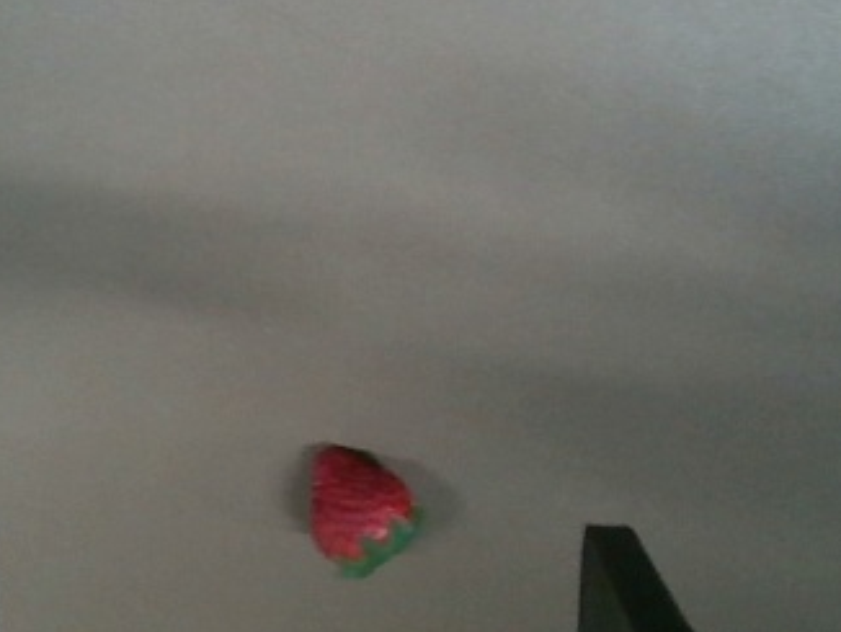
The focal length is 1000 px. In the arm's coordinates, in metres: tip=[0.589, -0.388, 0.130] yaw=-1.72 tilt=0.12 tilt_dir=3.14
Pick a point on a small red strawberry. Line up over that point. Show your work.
Small red strawberry: pixel (362, 514)
Going straight down, the gripper lands at: (307, 319)
Offset right in the image ≈ 0.014 m
Offset up in the image ≈ -0.054 m
Image right, in the arm's axes = (cos(yaw), sin(yaw)) = (cos(-1.72), sin(-1.72)) = (-0.149, -0.989)
Image up, in the arm's axes = (-sin(yaw), cos(yaw)) = (0.989, -0.149)
Move = offset right · image right + offset up · image up = 0.014 · (-0.149, -0.989) + (-0.054) · (0.989, -0.149) = (-0.055, -0.006) m
Target = tip + move = (0.589, -0.388) + (-0.055, -0.006) = (0.534, -0.394) m
Distance to move = √((-0.055)² + (-0.006)²) = 0.055 m
Lined up already (within 0.02 m)? 0.055 ≥ 0.02, so no
